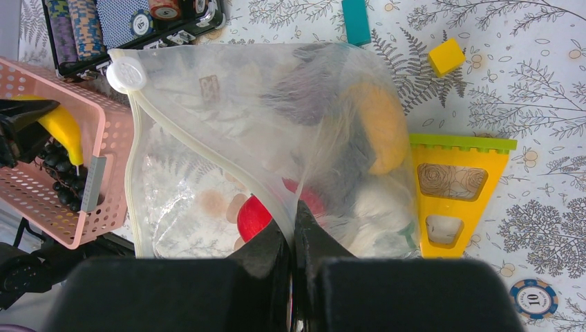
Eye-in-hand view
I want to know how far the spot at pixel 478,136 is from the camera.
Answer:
30.5 centimeters
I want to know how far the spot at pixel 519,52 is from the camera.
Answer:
28.6 centimeters
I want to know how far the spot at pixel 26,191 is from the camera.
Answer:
49.9 centimeters
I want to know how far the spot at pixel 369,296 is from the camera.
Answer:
3.1 centimeters
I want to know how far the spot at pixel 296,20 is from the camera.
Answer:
35.9 centimeters
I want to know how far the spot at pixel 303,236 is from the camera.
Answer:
9.6 centimeters
